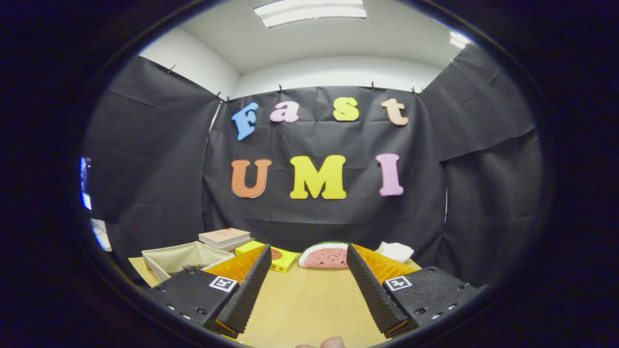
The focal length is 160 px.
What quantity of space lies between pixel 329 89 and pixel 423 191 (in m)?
1.145

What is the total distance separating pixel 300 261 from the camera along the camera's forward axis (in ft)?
1.961

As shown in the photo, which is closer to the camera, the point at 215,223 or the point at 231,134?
the point at 215,223

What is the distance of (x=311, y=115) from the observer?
1.073 meters

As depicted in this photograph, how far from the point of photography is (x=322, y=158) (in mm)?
1004

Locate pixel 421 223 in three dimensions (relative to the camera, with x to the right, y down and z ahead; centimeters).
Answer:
(72.2, 36.4, 81.6)

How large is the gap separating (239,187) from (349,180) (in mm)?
782

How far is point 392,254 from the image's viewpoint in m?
0.529

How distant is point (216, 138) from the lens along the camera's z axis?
1114 mm

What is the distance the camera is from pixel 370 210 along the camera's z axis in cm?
89.1

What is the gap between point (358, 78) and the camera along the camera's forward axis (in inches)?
45.30

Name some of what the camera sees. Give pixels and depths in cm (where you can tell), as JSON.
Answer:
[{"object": "open beige fabric box", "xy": [180, 258]}, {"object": "wooden table", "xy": [310, 300]}, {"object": "yellow flat box", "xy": [278, 258], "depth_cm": 60.1}, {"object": "watermelon-slice plush", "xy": [325, 256], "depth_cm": 59.1}, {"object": "crumpled white cloth", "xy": [396, 252], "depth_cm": 53.5}]

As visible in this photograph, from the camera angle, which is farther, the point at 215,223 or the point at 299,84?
the point at 299,84

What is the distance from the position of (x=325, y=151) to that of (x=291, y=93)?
688 mm

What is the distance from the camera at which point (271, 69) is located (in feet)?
4.942

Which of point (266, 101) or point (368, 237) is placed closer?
point (368, 237)

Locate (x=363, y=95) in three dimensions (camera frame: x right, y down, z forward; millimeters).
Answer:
(400, -741, 1046)

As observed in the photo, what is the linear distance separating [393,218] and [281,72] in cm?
204.7
